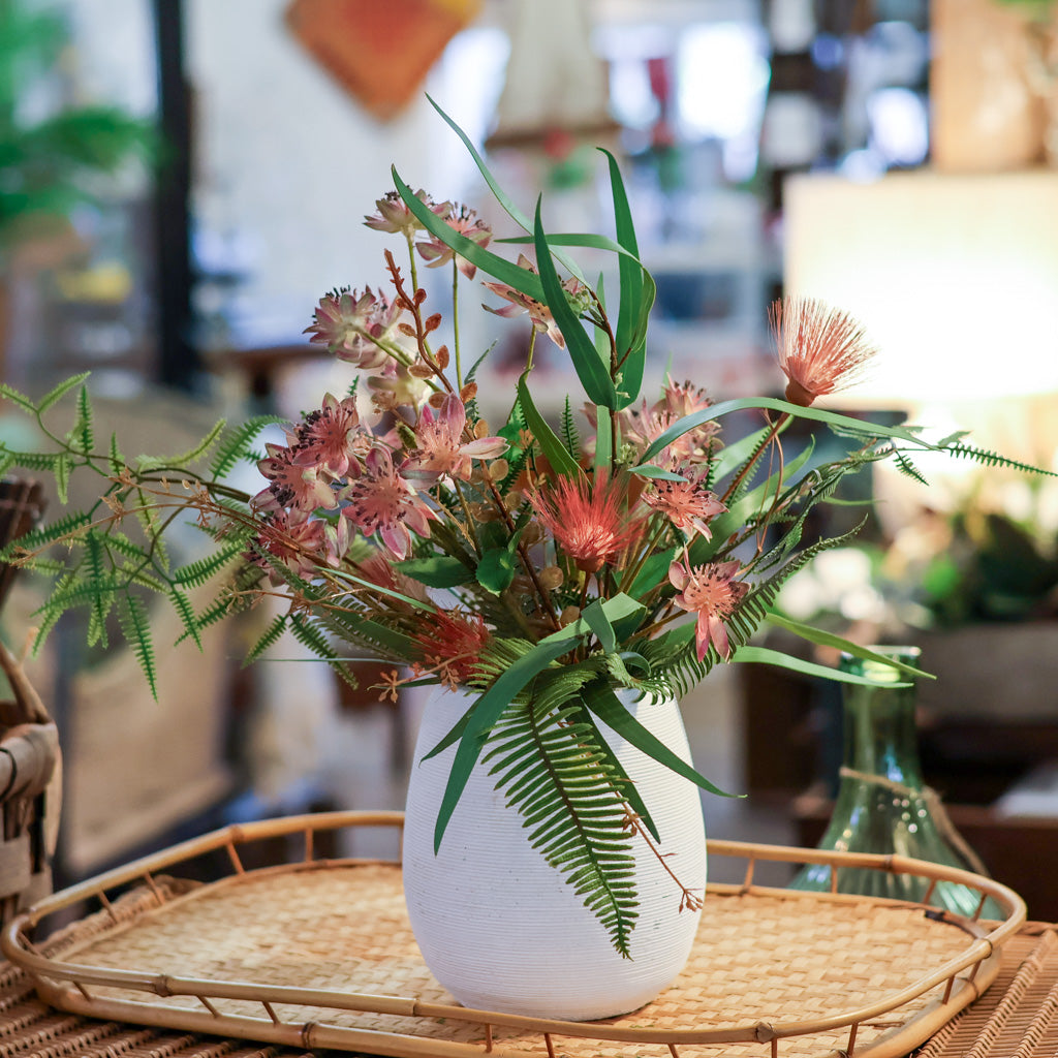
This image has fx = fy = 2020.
Tell me: the spiky pink bloom near 386,504 or the green glass bottle, which is nearer the camera? Use a full sentence. Out of the spiky pink bloom near 386,504 and the green glass bottle, closest to the camera is the spiky pink bloom.
Am I right that the green fern frond near 569,804 is wider than 2 cm? (yes/no) Yes.
Is the white ceramic vase more than 9.1 cm wide, edge to edge? (yes/no) Yes.
